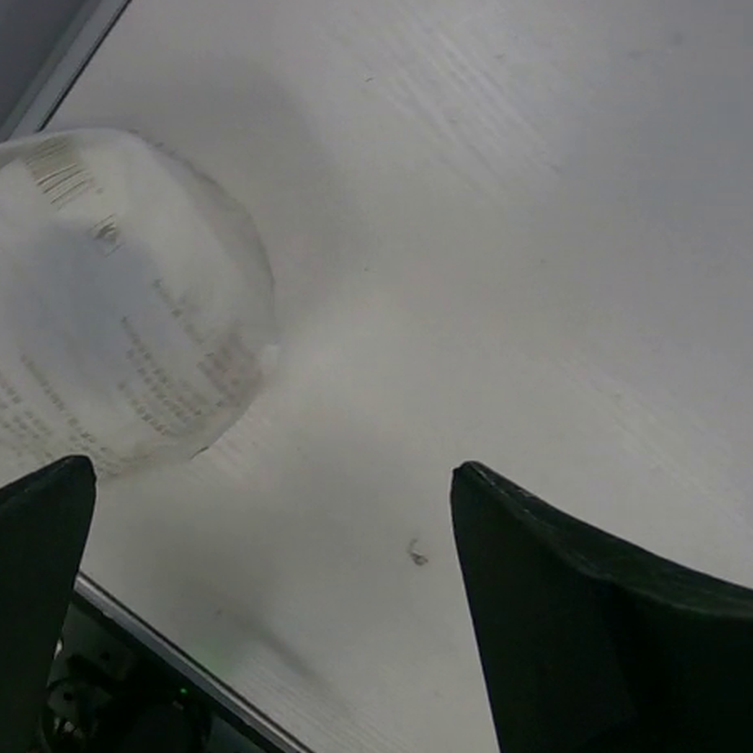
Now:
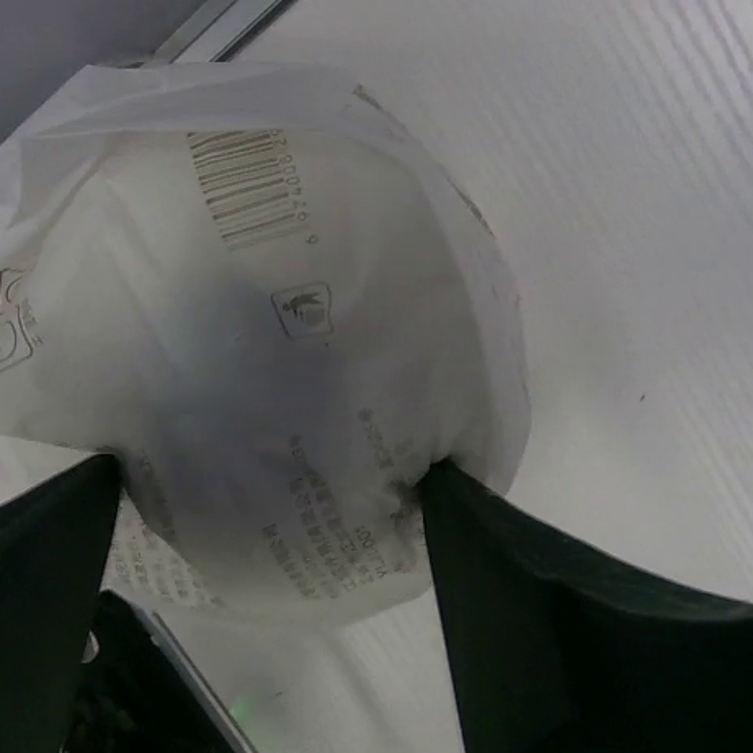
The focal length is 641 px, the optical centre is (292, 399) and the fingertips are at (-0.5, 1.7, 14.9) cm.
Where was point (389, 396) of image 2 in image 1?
[166, 269]
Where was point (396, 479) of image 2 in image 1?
[186, 324]
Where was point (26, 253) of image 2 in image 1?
out of view
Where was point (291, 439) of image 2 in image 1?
[122, 320]
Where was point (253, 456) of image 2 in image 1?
[99, 327]
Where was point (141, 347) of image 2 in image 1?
[12, 276]
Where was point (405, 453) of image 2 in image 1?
[186, 303]
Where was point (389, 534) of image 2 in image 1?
[198, 374]
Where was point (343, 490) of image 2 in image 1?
[158, 347]
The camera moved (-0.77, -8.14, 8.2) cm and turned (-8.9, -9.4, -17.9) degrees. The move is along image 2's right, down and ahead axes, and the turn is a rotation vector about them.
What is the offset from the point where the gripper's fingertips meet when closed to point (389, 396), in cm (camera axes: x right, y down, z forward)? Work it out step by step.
Match in image 1: (166, 269)
Lens distortion: small
Corrected for the turn = (166, 269) rotated by (8.9, 9.4, 17.9) degrees = (331, 147)
Shift in y = 147 - 396 = -249 px
Pixels from centre = 147 - 399 = -252 px
Depth = (focal length * move down - pixels from centre * move ahead) / shift = (641 * (-8.14) - (-252) * 8.2) / (-249) = (-5217.74 - (-2066.4)) / (-249) = -3151.34 / (-249) = 12.7 cm
Right of the camera = (x - centre x) * depth / focal length = (389 - 292) * 12.7 / 641 = 1.9 cm
Down from the camera = (y - centre y) * depth / focal length = (396 - 399) * 12.7 / 641 = -0.1 cm
Offset = (right, down, depth) - fingertips = (1.9, -0.1, 12.7) - (-0.5, 1.7, 14.9) = (2.4, -1.8, -2.2) cm
Between the fingers? no
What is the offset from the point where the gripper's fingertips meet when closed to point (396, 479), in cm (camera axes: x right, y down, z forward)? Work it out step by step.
Match in image 1: (186, 324)
Lens distortion: small
Corrected for the turn = (186, 324) rotated by (8.9, 9.4, 17.9) degrees = (333, 210)
Shift in y = 210 - 479 = -269 px
Pixels from centre = 210 - 399 = -189 px
Depth = (focal length * move down - pixels from centre * move ahead) / shift = (641 * (-8.14) - (-189) * 8.2) / (-269) = (-5217.74 - (-1549.8)) / (-269) = -3667.94 / (-269) = 13.6 cm
Right of the camera = (x - centre x) * depth / focal length = (396 - 292) * 13.6 / 641 = 2.2 cm
Down from the camera = (y - centre y) * depth / focal length = (479 - 399) * 13.6 / 641 = 1.7 cm
Offset = (right, down, depth) - fingertips = (2.2, 1.7, 13.6) - (-0.5, 1.7, 14.9) = (2.7, 0.0, -1.3) cm
Between the fingers? maybe
